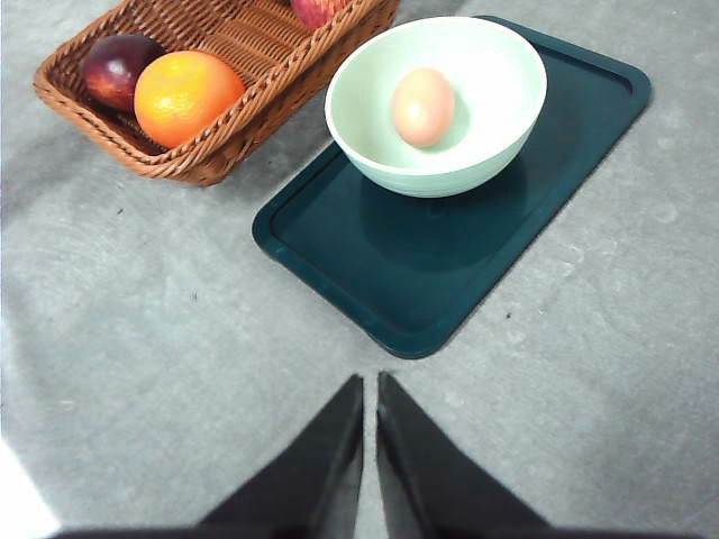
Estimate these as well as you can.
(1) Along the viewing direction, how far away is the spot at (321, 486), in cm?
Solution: 7.6
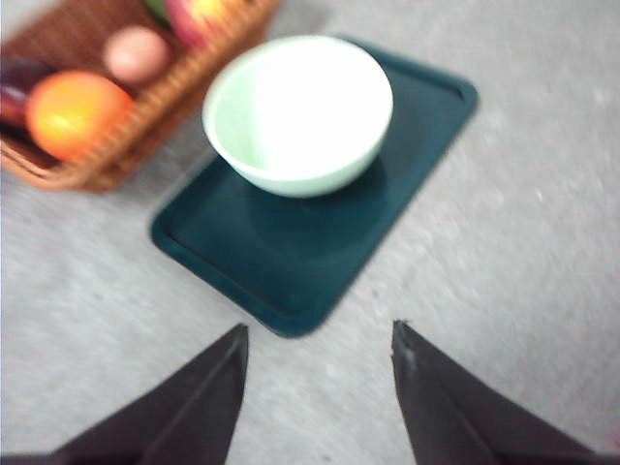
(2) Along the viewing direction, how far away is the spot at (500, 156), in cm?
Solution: 34.9
